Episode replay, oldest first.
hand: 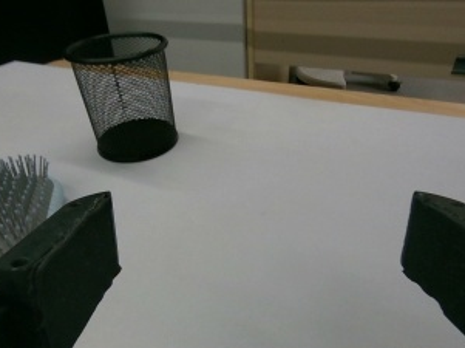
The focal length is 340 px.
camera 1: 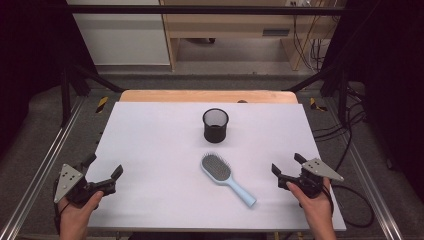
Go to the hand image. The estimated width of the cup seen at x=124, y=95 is 8 cm.
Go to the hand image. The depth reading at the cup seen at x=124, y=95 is 28 cm.
